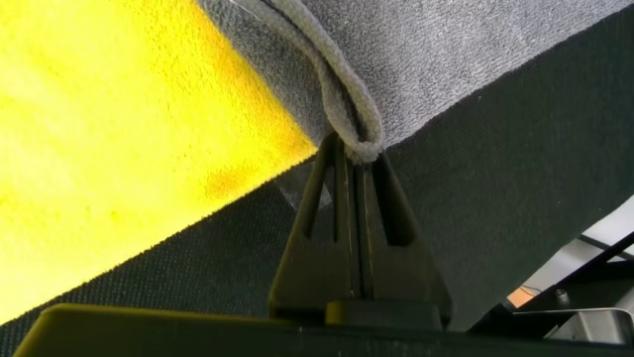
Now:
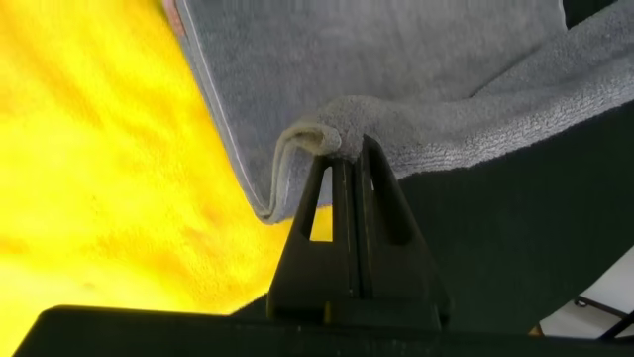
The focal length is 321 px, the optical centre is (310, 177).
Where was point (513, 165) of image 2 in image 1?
[582, 38]
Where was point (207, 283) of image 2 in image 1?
[55, 206]
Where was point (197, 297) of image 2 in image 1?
[35, 235]
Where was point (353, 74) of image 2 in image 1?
out of view
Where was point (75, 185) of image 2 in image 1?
out of view
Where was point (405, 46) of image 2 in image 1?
out of view
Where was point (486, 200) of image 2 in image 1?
[538, 90]
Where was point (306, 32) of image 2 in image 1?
out of view
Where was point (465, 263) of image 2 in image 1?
[493, 180]
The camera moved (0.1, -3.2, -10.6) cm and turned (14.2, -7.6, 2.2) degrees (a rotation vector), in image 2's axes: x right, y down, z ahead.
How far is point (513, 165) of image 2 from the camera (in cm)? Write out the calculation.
Match in image 1: (582, 38)
Lens distortion: small
With the camera's turn undone = (582, 38) rotated by (-14.2, 7.6, -2.2) degrees = (633, 102)
Disparity in x = 633 - 513 = 120 px
Pixels from centre = 633 - 310 = 323 px
Depth = (focal length * move right - pixels from centre * move ahead) / disparity = (321 * 0.1 - 323 * (-10.6)) / 120 = (32.1 - (-3423.8)) / 120 = 3455.9 / 120 = 28.8 cm
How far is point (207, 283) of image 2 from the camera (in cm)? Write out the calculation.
Match in image 1: (55, 206)
Lens distortion: small
With the camera's turn undone = (55, 206) rotated by (-14.2, 7.6, -2.2) degrees = (109, 292)
Disparity in x = 109 - 207 = -98 px
Pixels from centre = 109 - 310 = -201 px
Depth = (focal length * move right - pixels from centre * move ahead) / disparity = (321 * 0.1 - (-201) * (-10.6)) / (-98) = (32.1 - 2130.6) / (-98) = -2098.5 / (-98) = 21.4 cm
